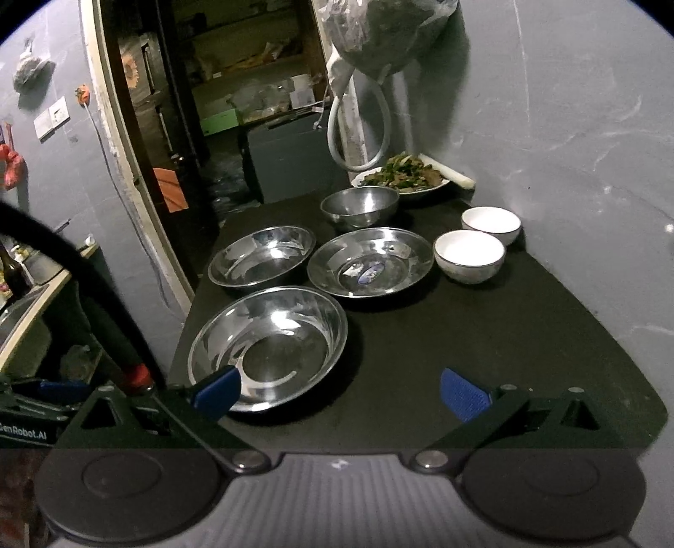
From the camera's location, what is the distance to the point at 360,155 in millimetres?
905

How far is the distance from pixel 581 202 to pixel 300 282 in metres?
0.365

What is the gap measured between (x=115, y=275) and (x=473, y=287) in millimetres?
1187

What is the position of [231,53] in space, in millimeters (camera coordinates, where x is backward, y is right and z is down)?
(-1534, -731, -1586)

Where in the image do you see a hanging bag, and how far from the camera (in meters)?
(388, 30), 0.361 meters

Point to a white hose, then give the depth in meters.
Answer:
(358,126), 0.848 meters

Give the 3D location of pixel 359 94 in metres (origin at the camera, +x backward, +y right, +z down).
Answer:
(-0.773, 0.056, -0.570)

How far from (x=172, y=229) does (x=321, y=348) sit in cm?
101.4

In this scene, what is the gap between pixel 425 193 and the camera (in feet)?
1.722

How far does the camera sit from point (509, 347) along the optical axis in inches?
10.44

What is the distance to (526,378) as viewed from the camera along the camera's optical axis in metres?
0.233

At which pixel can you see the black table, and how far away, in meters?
[526, 337], 0.268 meters

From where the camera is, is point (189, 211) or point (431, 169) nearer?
point (431, 169)

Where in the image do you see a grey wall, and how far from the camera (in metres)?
[568,147], 0.246 metres

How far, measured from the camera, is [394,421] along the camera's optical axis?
0.232 metres

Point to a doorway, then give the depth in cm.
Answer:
(236, 105), 174.9 cm

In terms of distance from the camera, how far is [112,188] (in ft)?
2.595

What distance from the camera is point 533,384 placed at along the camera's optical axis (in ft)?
0.741

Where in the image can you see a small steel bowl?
[360,207]

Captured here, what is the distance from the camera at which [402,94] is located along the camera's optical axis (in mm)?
671

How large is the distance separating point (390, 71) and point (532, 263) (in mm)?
451

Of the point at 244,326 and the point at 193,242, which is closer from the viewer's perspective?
the point at 244,326

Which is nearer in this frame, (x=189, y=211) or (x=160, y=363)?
(x=160, y=363)
